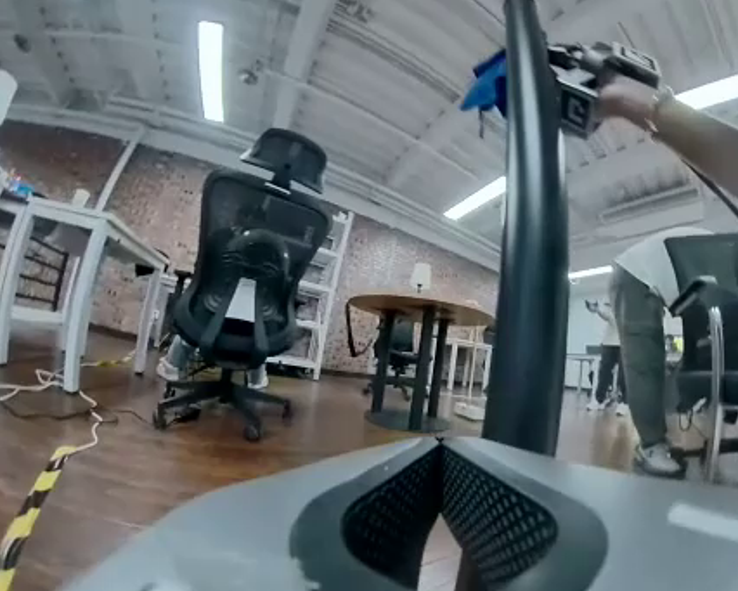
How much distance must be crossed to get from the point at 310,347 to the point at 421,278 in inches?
77.90

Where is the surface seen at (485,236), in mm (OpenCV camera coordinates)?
(2065, -1093, 4328)

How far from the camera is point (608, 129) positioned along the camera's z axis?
5.633ft

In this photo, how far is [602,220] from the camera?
2.69 metres

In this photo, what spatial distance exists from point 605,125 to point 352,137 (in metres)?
2.93

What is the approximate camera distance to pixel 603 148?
195.1cm

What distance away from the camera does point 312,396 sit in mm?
2018

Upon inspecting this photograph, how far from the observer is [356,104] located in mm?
2604

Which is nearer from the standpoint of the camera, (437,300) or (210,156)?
(437,300)

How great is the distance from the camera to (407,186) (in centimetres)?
381.9

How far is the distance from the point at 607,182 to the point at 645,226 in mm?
1219

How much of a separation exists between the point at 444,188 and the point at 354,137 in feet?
4.82

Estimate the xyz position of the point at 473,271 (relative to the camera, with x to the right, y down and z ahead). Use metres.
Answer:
(1.927, -0.468, 4.578)

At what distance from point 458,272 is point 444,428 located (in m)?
3.44

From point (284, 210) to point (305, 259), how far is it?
0.22 metres

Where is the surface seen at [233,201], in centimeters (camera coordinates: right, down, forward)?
(-51.9, -34.6, 95.1)

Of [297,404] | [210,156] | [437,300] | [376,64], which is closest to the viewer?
[437,300]

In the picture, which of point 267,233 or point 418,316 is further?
point 418,316

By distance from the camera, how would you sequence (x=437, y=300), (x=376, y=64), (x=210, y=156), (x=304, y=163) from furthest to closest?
(x=210, y=156) > (x=376, y=64) > (x=437, y=300) > (x=304, y=163)

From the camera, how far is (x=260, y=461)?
2.591ft

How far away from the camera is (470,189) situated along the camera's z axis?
348.8cm

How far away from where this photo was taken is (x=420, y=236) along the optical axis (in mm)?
4156

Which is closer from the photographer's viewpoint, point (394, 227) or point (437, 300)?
point (437, 300)
